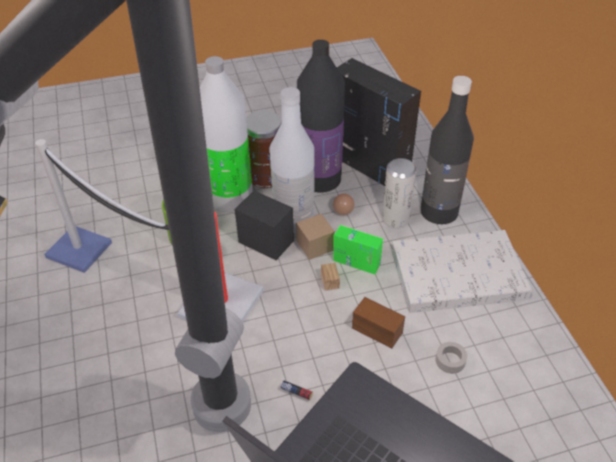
How much is the distance from the box near [357, 249] to the book near [459, 271]?
(A) 0.6 ft
(B) 1.1 ft
A
Work out how far the book near [459, 271] is from the camera's viewpoint.
(A) 9.5 ft
(B) 6.2 ft
(C) 14.6 ft
(D) 4.0 ft
D
camera to the spot at [332, 231] distance pls
(A) 8.4 ft
(B) 4.1 ft
B
How distant is the spot at [253, 199] from the block near [330, 276]?
(A) 0.7 ft
(B) 1.4 ft
(C) 1.0 ft
A
